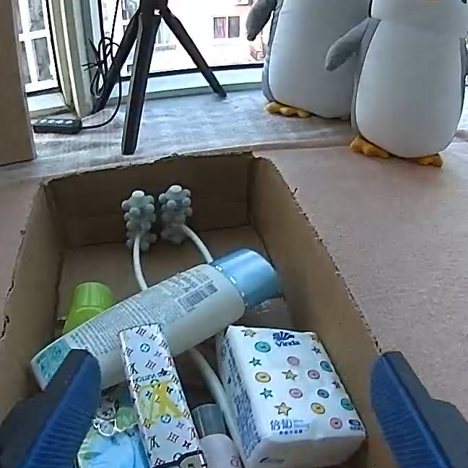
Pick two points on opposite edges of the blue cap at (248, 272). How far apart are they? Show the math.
Real size ≈ 3.5 cm
Edges: (231, 252), (270, 299)
Apparent size = √((270 − 231)² + (299 − 252)²) = 61 px
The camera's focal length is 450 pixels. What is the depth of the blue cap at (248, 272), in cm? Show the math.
Depth = focal length × real size ÷ apparent size = 450 × 3.5 ÷ 61 = 25.8 cm
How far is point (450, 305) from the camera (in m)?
0.29
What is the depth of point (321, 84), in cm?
50.0
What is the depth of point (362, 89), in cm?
43.1
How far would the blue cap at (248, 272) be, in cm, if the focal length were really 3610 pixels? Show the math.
Depth = focal length × real size ÷ apparent size = 3610 × 3.5 ÷ 61 = 207.1 cm
